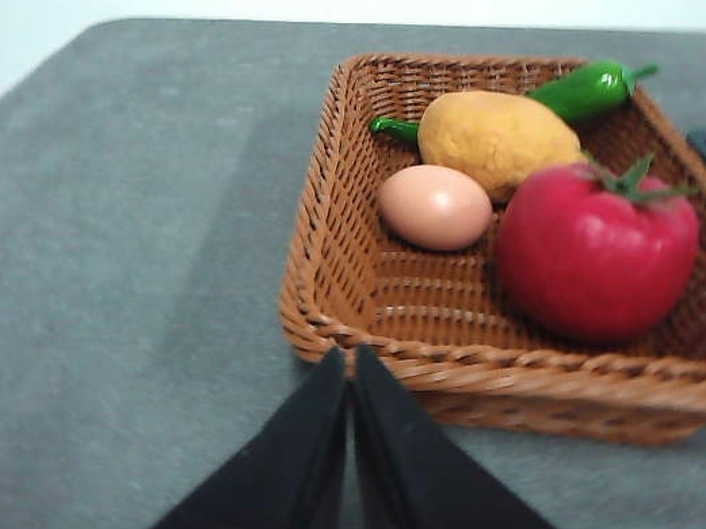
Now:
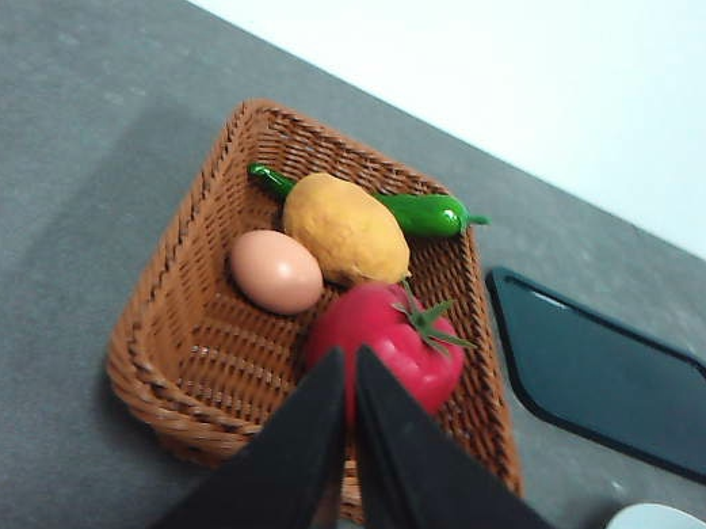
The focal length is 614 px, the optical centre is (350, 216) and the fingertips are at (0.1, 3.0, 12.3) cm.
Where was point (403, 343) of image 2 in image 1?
[610, 213]
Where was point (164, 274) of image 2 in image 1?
[313, 234]
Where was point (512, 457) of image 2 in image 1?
out of view
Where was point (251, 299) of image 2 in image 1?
[419, 245]
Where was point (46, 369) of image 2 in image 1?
[239, 373]
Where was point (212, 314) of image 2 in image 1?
[384, 273]
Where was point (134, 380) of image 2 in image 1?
[316, 337]
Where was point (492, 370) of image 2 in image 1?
out of view
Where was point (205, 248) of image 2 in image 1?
[350, 208]
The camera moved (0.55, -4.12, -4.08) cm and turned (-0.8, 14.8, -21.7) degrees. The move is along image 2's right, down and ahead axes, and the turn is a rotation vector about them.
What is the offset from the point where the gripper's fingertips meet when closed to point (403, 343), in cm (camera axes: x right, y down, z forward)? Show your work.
In image 1: (610, 213)
Lens distortion: small
Corrected for the turn = (610, 213) rotated by (0.8, -14.8, 21.7) degrees = (427, 266)
Parallax in y = 266 - 343 = -77 px
Pixels from centre = 266 - 216 = 50 px
Depth = (focal length · move down - pixels from centre · move ahead) / parallax = (614 · (-4.12) - 50 · (-4.08)) / (-77) = (-2529.68 - (-204)) / (-77) = -2325.68 / (-77) = 30.2 cm
Right of the camera = (x - centre x) · depth / focal length = (403 - 350) · 30.2 / 614 = 2.6 cm
Down from the camera = (y - centre y) · depth / focal length = (343 - 216) · 30.2 / 614 = 6.2 cm
Offset = (right, down, depth) - fingertips = (2.6, 6.2, 30.2) - (0.1, 3.0, 12.3) = (2.5, 3.2, 17.9) cm
Between the fingers? no
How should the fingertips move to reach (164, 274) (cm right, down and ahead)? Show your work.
In image 1: (313, 234)
Lens distortion: small
Corrected for the turn = (313, 234) rotated by (0.8, -14.8, 21.7) degrees = (149, 180)
Parallax in y = 180 - 274 = -94 px
Pixels from centre = 180 - 216 = -36 px
Depth = (focal length · move down - pixels from centre · move ahead) / parallax = (614 · (-4.12) - (-36) · (-4.08)) / (-94) = (-2529.68 - 146.88) / (-94) = -2676.56 / (-94) = 28.5 cm
Right of the camera = (x - centre x) · depth / focal length = (164 - 350) · 28.5 / 614 = -8.6 cm
Down from the camera = (y - centre y) · depth / focal length = (274 - 216) · 28.5 / 614 = 2.7 cm
Offset = (right, down, depth) - fingertips = (-8.6, 2.7, 28.5) - (0.1, 3.0, 12.3) = (-8.7, -0.3, 16.2) cm
Between the fingers? no
